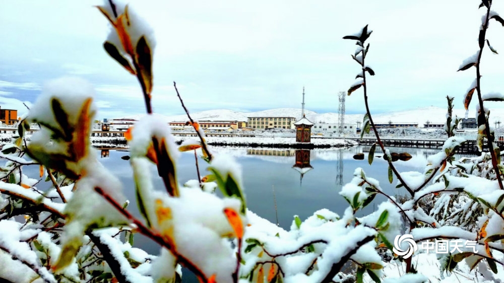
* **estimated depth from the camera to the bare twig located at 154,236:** 0.399 m
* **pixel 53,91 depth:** 0.393 m
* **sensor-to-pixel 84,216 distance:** 0.399 m
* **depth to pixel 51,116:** 0.395 m
